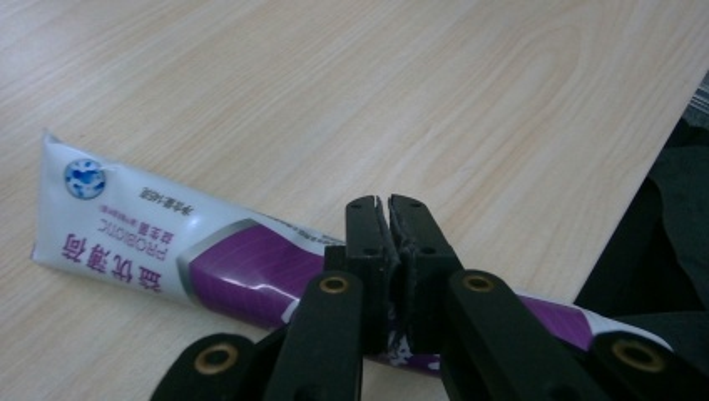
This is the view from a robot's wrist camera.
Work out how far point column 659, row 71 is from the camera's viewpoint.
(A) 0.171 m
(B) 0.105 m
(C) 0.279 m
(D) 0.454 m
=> A
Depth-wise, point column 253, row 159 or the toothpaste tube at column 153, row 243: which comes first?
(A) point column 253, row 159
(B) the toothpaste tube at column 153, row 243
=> B
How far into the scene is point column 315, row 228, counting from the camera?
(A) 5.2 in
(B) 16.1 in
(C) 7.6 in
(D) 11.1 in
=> A
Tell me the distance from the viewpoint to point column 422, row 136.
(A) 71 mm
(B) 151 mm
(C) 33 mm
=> B
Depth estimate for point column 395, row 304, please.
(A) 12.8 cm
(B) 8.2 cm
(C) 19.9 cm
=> B
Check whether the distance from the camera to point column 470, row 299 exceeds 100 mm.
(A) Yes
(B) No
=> B
